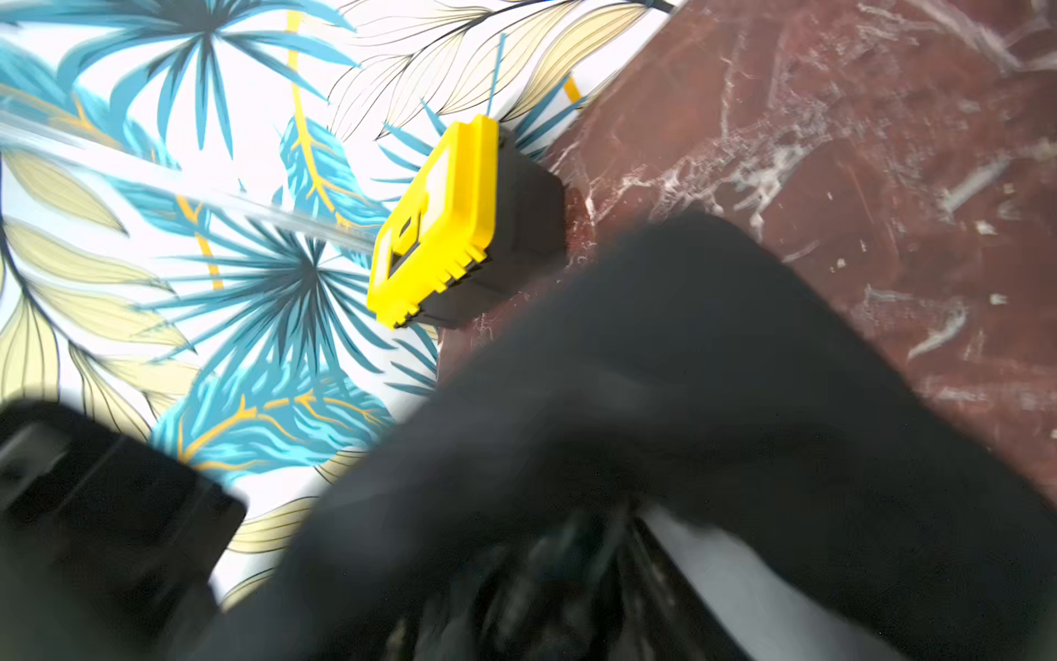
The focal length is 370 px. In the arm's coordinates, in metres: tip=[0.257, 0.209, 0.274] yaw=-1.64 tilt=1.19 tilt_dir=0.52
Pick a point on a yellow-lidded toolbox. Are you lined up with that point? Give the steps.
Yellow-lidded toolbox: pixel (471, 232)
Spot straight below the gripper: (521, 537)
Error right in the picture ≈ -0.222 m
Error up in the picture ≈ 0.266 m
Picture right, in the arm's axes = (cos(yaw), sin(yaw)) = (cos(-1.64), sin(-1.64)) = (-0.069, -0.998)
Picture up, in the arm's axes = (-sin(yaw), cos(yaw)) = (0.998, -0.069)
Move = error right × picture right + error up × picture up = -0.222 × (-0.069, -0.998) + 0.266 × (0.998, -0.069) = (0.281, 0.203) m
New position = tip + move = (0.257, 0.209) + (0.281, 0.203) = (0.538, 0.412) m
Length of the move = √(0.281² + 0.203²) = 0.347 m
Lined up (within 0.02 m)? 0.347 ≥ 0.02, so no
